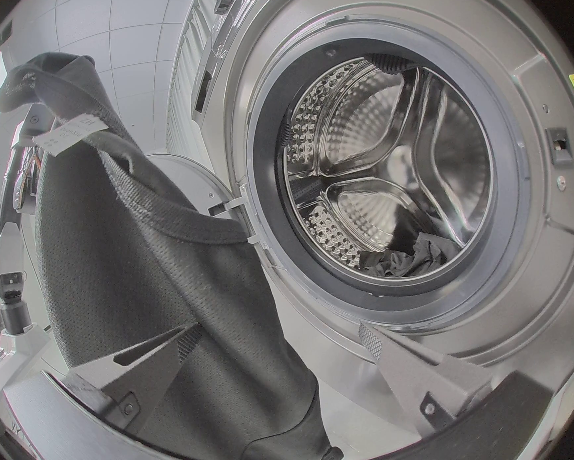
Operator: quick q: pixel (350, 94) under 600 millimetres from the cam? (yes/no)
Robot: Yes.
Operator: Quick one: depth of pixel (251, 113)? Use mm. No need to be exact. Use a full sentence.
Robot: The camera sees pixel (251, 113) at a depth of 207 millimetres.
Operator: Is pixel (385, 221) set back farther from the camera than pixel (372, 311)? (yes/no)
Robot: Yes.
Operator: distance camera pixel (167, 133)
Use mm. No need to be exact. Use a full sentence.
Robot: As far as I can tell, pixel (167, 133) is 3093 millimetres from the camera.
